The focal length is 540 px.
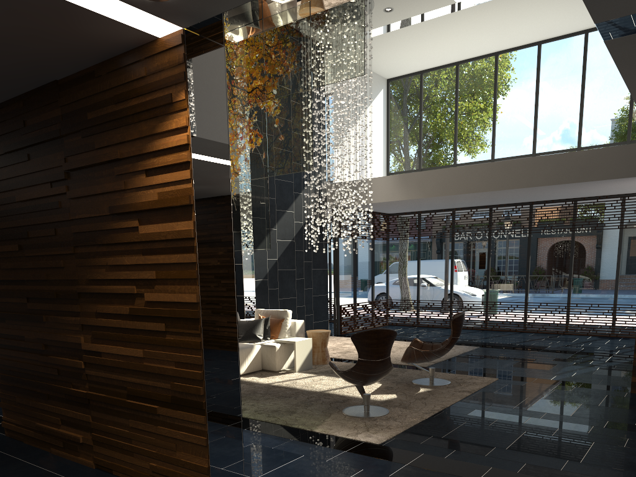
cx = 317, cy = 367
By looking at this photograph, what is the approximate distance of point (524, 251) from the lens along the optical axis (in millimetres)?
11684

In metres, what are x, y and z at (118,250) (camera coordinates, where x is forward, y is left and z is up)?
(3.56, 1.32, 0.78)

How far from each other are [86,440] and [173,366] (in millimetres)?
1307

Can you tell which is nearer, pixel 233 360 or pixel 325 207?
pixel 233 360

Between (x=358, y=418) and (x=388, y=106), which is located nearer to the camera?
(x=358, y=418)

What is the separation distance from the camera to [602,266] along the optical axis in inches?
427

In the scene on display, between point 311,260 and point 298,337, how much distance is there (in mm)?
3488

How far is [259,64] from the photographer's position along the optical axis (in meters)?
4.16

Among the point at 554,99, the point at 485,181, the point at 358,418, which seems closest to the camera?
the point at 358,418

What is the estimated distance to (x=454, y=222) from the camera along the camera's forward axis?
1242 centimetres

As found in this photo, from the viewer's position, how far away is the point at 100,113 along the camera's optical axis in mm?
3451

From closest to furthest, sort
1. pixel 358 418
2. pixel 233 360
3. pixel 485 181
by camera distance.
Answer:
pixel 233 360, pixel 358 418, pixel 485 181

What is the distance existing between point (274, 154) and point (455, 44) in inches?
351

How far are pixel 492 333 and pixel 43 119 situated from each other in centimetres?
1004

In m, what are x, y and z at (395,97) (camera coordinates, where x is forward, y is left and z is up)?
(12.85, -1.87, 6.48)

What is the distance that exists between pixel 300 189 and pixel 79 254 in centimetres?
746

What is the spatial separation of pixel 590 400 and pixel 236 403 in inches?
170

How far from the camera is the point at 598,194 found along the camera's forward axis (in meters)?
10.3

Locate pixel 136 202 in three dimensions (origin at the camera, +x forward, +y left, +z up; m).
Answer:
(3.34, 1.13, 1.02)

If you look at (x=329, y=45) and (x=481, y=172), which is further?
(x=481, y=172)

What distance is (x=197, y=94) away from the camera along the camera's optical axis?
9.97 ft

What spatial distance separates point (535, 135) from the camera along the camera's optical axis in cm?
1118

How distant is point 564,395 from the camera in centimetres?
619
